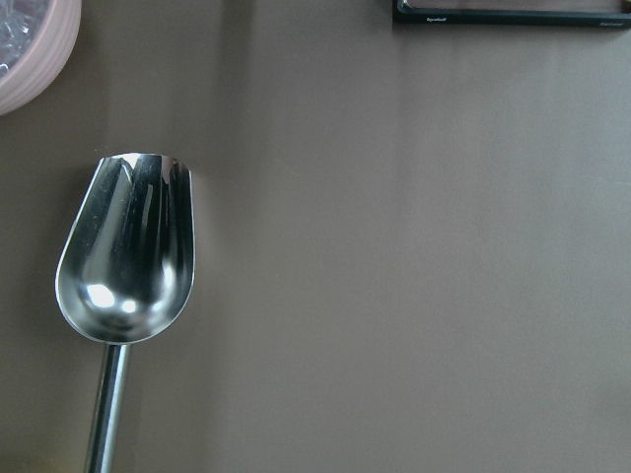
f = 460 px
Query: When you look at this picture and think about how far things are from the camera, which would you say is nearer, pixel (603, 411) or pixel (76, 287)? Tell me briefly.
Result: That would be pixel (76, 287).
Query: From this vantage point, how far off is pixel (614, 324) in cm? Tell me briefly.
Result: About 39.4 centimetres from the camera.
Query: Which one is farther, camera-wise: pixel (430, 39) or pixel (8, 102)? Tell me briefly.
Result: Pixel (430, 39) is more distant.
Query: What's the range from the camera to pixel (449, 197) in cm? Tell me briefly.
Result: Its depth is about 38.6 centimetres.
Query: Give an estimate of the distance between pixel (614, 324) and pixel (8, 102). In cm, please. Tell me briefly.
Result: approx 49.4 centimetres
Query: From pixel (76, 287), how far is pixel (603, 411) in cm? Tell me briefly.
Result: 44.4 centimetres or so.
